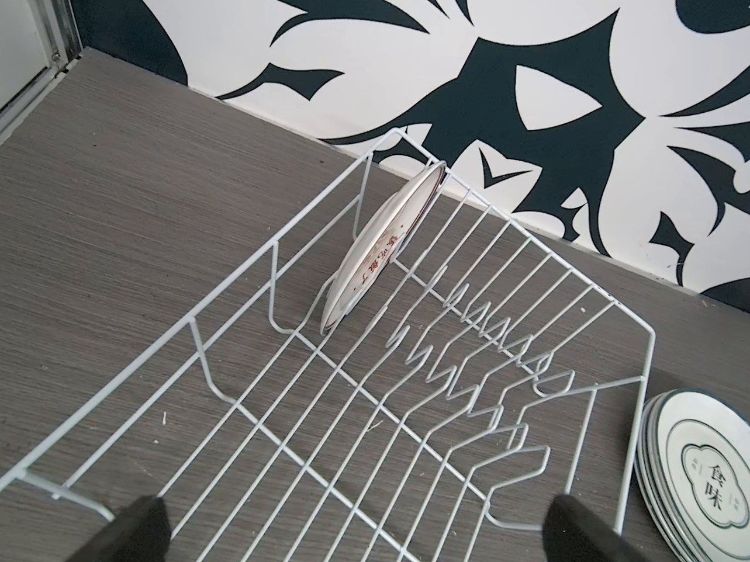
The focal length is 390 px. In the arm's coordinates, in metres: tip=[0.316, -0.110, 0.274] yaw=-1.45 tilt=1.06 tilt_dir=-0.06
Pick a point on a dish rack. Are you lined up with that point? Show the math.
Dish rack: pixel (373, 474)
Going straight down, the gripper lands at: (242, 550)
Offset right in the picture ≈ 0.108 m
Offset up in the picture ≈ 0.055 m
Picture right, in the arm's axes = (cos(yaw), sin(yaw)) = (cos(-1.45), sin(-1.45)) = (0.121, -0.993)
Picture up, in the arm's axes = (-sin(yaw), cos(yaw)) = (0.993, 0.121)
Move = offset right · picture right + offset up · picture up = 0.108 · (0.121, -0.993) + 0.055 · (0.993, 0.121) = (0.068, -0.101) m
Goal = tip + move = (0.316, -0.110) + (0.068, -0.101) = (0.384, -0.211) m
Length of the move = √(0.068² + (-0.101)²) = 0.122 m
Lined up (within 0.02 m)? 0.122 ≥ 0.02, so no
